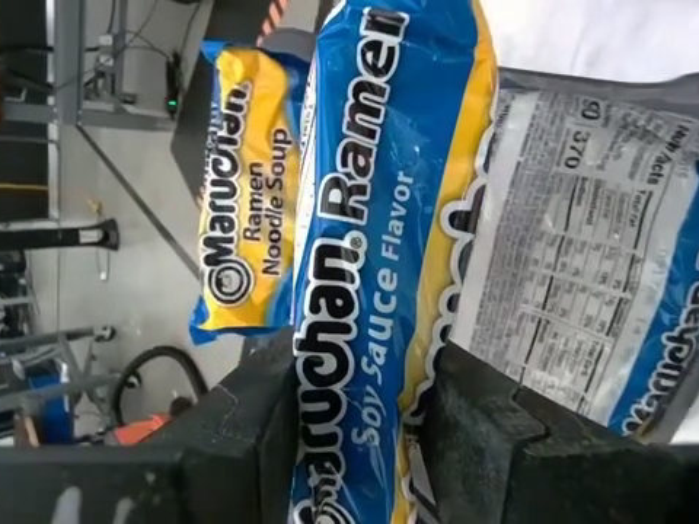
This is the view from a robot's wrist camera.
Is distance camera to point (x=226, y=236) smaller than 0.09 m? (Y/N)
N.
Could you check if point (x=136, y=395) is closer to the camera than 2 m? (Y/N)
N.
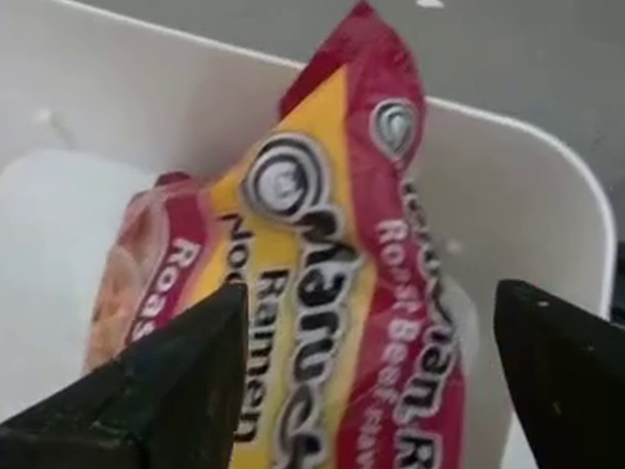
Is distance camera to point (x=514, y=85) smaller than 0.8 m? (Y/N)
N.
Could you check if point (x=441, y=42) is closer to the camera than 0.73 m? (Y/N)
N.
